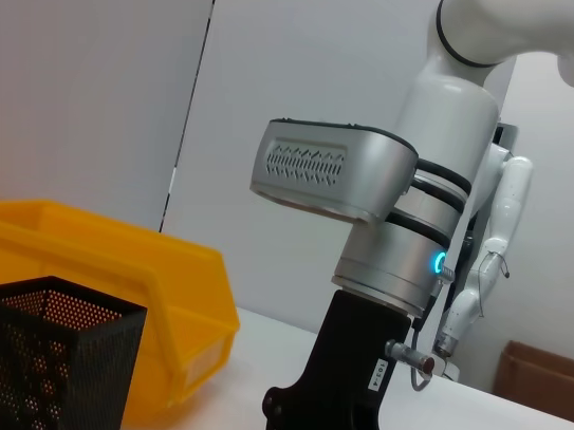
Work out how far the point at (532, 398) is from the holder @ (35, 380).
238.3 cm.
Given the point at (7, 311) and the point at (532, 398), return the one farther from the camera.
The point at (532, 398).
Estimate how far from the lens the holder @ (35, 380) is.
32.9 cm.
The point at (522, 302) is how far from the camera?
255.6 cm.
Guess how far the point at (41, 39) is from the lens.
59.5 cm.
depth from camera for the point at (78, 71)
65.6 cm.
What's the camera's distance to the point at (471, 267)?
215.0 cm.
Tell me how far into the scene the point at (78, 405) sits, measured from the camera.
33.8 cm.
